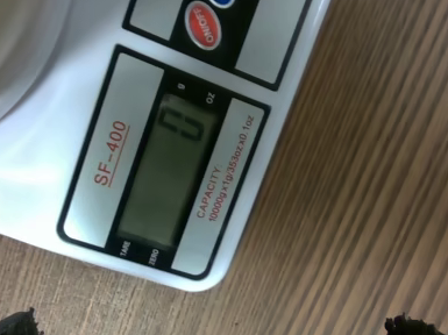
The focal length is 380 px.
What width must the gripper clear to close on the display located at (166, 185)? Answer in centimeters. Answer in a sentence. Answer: To fit around the display located at (166, 185), the fingers should spread 2.1 cm.
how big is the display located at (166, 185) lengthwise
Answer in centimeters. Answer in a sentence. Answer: The actual length of the display located at (166, 185) is close to 5.0 cm.
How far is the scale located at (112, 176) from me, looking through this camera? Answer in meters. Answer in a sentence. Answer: From where the picture was taken, the scale located at (112, 176) is about 0.128 m away.
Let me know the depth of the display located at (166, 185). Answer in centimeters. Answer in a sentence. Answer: The z-distance from the camera to the display located at (166, 185) is 13.2 cm.
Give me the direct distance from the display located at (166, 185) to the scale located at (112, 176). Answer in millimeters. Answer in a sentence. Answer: The vector from the display located at (166, 185) to the scale located at (112, 176) has a length of 19 mm.
